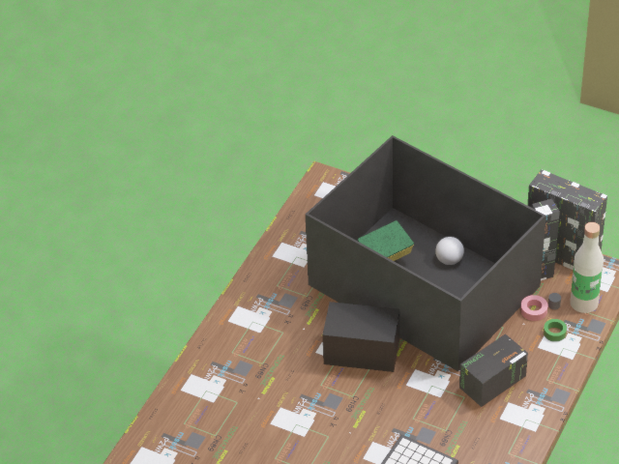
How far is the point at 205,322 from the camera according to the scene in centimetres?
407.7

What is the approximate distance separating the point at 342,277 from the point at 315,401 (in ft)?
0.93

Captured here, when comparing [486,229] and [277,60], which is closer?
[486,229]

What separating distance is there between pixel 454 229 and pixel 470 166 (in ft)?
4.83

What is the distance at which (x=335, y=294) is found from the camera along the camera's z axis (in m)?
4.09

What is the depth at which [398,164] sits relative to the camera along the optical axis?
418.1 cm

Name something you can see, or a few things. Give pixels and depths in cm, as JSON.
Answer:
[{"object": "sponge", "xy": [389, 241], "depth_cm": 411.0}, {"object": "box", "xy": [361, 336], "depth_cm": 391.0}]

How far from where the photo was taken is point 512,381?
391.9 cm

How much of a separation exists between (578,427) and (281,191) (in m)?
1.18

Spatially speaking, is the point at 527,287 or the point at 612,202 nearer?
the point at 527,287

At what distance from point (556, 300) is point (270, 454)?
71.2cm

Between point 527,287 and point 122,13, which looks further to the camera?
point 122,13

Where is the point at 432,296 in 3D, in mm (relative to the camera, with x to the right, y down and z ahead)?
(249, 130, 3858)

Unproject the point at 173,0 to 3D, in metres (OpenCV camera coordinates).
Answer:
(-0.442, -0.753, 6.218)

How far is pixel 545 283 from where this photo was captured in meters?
4.12

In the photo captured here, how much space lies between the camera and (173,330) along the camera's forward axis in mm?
5237

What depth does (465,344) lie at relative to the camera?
3927mm

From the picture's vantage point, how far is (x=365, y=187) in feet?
13.57
